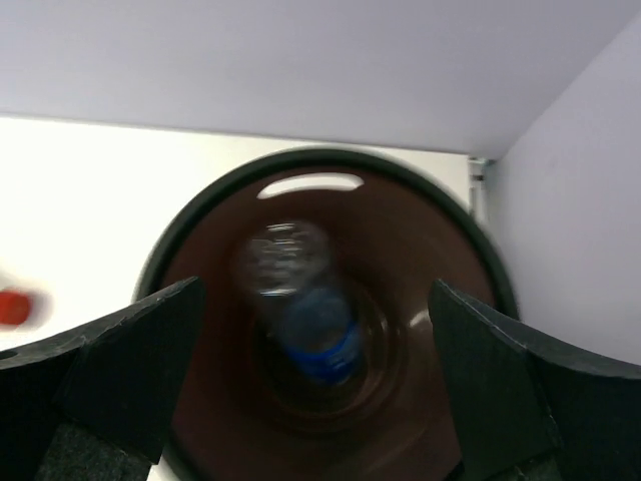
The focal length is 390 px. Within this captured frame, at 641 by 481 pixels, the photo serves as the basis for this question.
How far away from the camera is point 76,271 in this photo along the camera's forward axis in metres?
0.44

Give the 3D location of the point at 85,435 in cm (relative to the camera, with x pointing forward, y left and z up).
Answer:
(8.0, 5.0, -4.1)

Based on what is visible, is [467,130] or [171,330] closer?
[171,330]

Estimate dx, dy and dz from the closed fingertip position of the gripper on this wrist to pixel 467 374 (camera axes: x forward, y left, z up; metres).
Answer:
(-0.042, -0.044, -0.019)

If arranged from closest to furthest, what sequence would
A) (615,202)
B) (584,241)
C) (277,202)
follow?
(277,202), (615,202), (584,241)

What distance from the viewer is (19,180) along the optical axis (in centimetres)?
46.5

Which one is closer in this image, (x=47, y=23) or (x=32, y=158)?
(x=47, y=23)

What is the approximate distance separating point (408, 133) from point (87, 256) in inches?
15.65

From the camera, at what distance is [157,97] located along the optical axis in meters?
0.45

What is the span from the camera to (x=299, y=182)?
0.771ft

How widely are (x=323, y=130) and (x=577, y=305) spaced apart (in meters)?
0.33

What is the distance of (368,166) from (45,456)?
0.597 ft

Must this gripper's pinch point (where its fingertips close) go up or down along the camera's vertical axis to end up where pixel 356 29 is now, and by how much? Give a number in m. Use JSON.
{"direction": "up", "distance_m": 0.198}

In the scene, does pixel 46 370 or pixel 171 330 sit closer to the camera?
pixel 46 370

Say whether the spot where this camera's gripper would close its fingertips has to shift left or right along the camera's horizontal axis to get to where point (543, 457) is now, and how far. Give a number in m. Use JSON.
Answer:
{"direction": "right", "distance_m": 0.045}

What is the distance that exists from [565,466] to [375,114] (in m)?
0.42

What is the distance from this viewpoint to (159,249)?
0.630 feet

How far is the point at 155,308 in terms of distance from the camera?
11.1 centimetres

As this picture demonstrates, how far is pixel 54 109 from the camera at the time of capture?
0.48 m

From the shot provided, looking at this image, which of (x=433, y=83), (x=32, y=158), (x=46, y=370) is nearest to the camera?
(x=46, y=370)

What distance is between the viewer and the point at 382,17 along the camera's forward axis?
0.32 m

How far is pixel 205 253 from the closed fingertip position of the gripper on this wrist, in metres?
0.10

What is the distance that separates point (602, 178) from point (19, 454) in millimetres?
401

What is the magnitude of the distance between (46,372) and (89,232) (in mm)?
445

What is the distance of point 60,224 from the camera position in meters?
0.45

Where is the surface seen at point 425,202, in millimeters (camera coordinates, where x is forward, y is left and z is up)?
(220, -54, 19)

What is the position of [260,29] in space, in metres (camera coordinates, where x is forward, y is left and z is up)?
(0.346, 0.061, 0.184)
